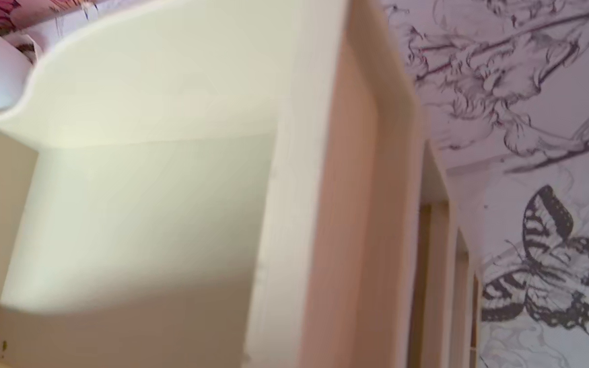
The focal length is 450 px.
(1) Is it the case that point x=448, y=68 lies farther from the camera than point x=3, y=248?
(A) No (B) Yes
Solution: (B)
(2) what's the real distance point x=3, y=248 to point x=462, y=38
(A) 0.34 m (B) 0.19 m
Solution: (A)
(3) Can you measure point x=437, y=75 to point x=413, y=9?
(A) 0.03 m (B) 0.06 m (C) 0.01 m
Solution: (B)
